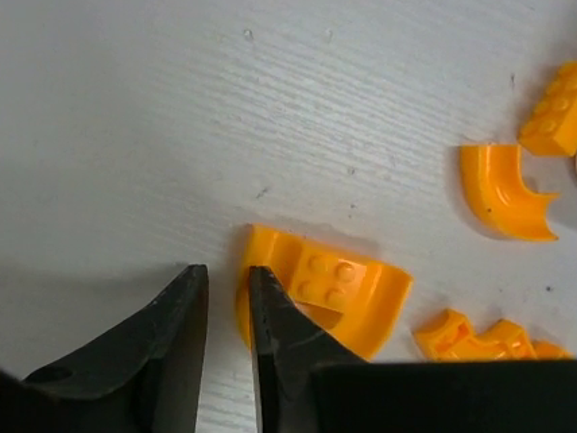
- Looking at this photo, what's the depth of point (328, 60)? Give it in inches. Leave out the unit.
= 6.1
- What's the z-distance of point (80, 262) from the camera? Give it in inches. Leave out the unit.
= 5.5
- how far apart point (355, 305) and point (80, 262)
Give it in inches. Leave out the unit.
= 3.1
- I want to know how far point (322, 212) is from point (487, 66). Give it in inches. Leave out the unit.
= 2.8
- In this picture, how far from the camera is point (355, 305)? Give it in inches. Leave out the unit.
= 6.2
- Between point (428, 120) and point (541, 53), what's the distance? Give it in inches. Leave out the unit.
= 1.9
